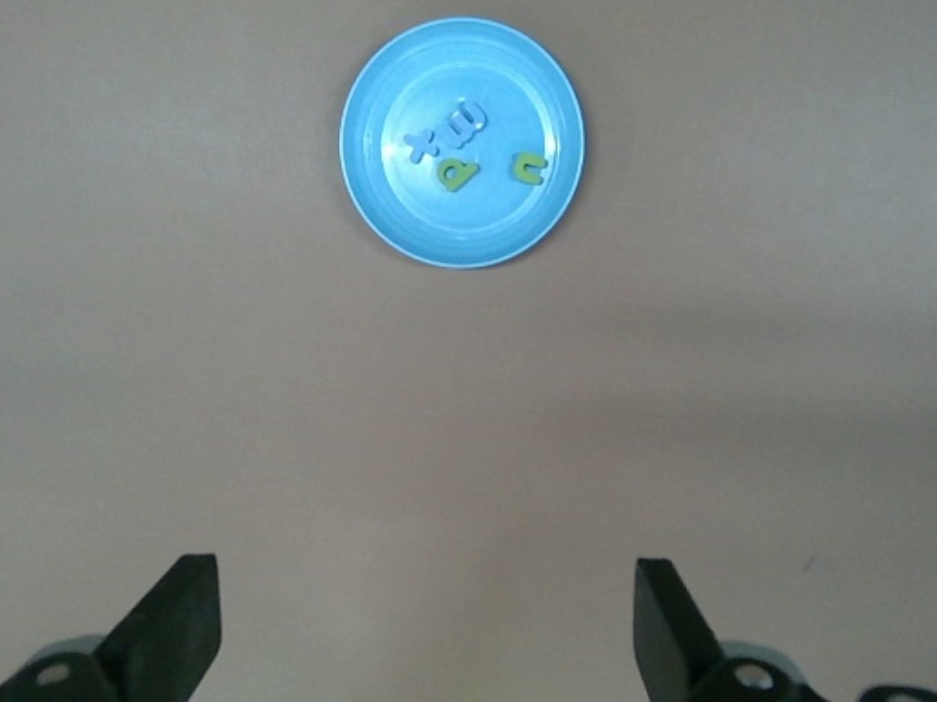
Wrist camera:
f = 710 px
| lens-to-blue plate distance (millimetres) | 589 |
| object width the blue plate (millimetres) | 199 |
